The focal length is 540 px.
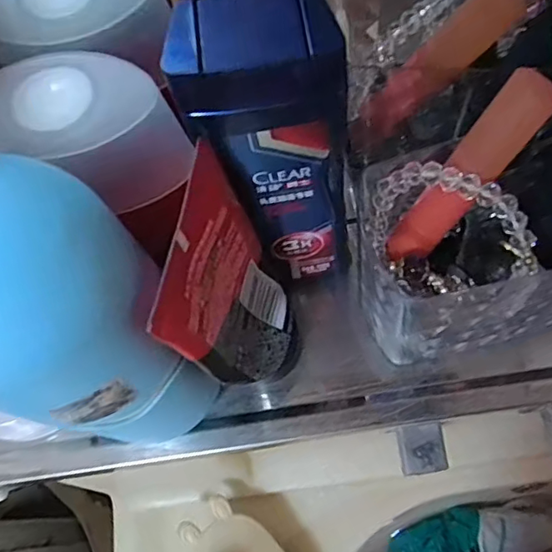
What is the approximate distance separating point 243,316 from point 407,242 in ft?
0.223

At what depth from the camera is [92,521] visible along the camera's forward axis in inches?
23.91

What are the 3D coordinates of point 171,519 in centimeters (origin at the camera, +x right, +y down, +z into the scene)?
(-9.5, 22.9, 51.5)

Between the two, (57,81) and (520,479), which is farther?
(520,479)

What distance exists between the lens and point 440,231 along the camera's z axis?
19.5cm

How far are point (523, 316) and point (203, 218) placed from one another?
0.121m

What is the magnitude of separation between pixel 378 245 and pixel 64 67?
0.118 meters

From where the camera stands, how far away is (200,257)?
0.491 feet

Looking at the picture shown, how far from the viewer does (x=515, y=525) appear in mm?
537

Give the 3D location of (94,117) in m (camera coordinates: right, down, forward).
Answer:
(-0.045, -0.040, 0.144)

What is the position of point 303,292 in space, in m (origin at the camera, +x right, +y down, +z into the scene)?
(0.013, 0.007, 0.232)

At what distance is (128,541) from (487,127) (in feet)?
1.637

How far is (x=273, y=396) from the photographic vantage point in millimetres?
230

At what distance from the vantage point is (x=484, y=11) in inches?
6.96

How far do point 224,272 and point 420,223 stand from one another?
3.01 inches

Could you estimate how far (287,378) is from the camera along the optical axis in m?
0.231

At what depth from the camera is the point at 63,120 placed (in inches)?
5.68

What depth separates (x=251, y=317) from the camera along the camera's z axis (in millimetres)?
193
